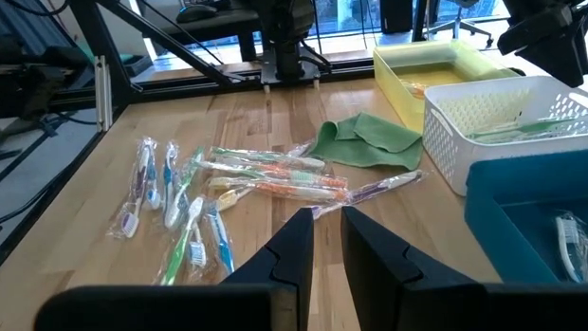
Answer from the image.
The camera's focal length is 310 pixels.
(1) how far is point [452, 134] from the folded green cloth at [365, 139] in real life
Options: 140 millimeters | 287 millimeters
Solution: 140 millimeters
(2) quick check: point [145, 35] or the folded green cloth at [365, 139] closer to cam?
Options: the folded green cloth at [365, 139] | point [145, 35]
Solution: the folded green cloth at [365, 139]
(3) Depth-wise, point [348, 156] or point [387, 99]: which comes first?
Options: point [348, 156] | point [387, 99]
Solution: point [348, 156]
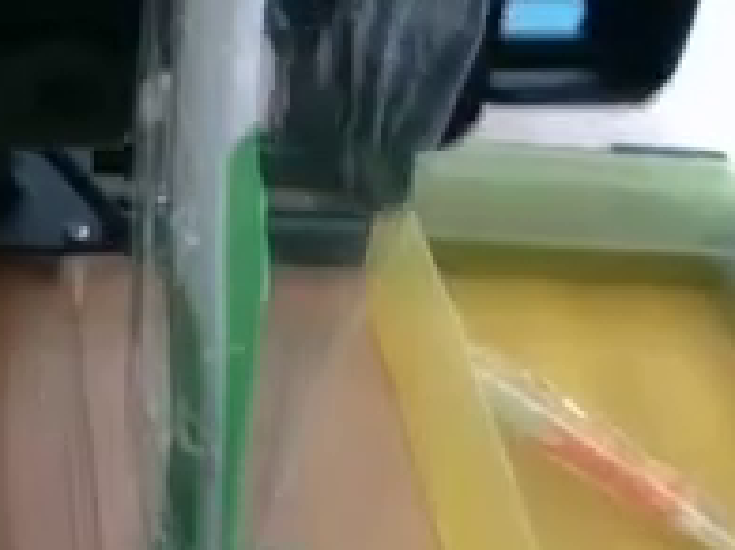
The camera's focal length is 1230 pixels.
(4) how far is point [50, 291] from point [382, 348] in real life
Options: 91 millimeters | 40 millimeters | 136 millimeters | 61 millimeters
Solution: 136 millimeters
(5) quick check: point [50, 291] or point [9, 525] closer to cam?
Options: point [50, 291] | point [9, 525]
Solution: point [9, 525]
